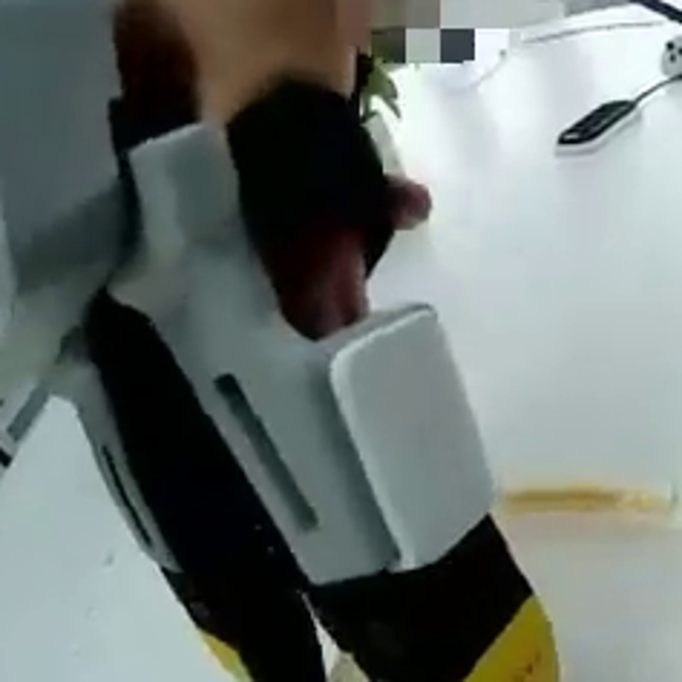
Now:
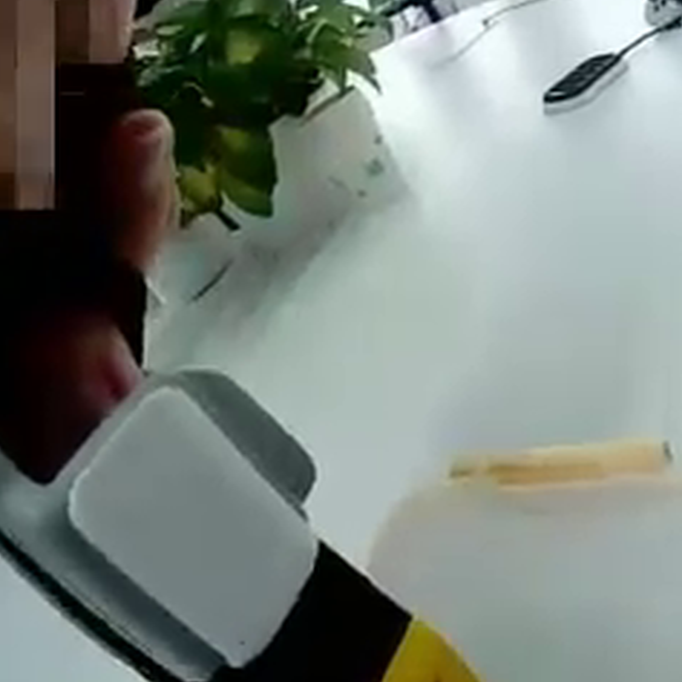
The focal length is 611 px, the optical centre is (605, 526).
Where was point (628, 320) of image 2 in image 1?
[635, 366]
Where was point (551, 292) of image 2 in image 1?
[561, 333]
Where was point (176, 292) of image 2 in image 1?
hidden
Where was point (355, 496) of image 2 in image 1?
hidden
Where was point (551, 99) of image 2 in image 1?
[564, 141]
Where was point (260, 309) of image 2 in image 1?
hidden
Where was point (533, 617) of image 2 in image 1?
hidden
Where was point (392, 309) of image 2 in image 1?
hidden
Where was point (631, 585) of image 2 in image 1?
[632, 613]
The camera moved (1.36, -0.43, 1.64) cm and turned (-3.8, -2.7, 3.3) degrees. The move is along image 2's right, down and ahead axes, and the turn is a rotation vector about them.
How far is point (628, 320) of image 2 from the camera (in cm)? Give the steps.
Match in image 1: (635, 366)
Lens distortion: too large to triangulate
Estimated depth ≈ 29.5 cm
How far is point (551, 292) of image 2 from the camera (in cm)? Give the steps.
Match in image 1: (561, 333)
Lens distortion: too large to triangulate
Estimated depth ≈ 32.9 cm
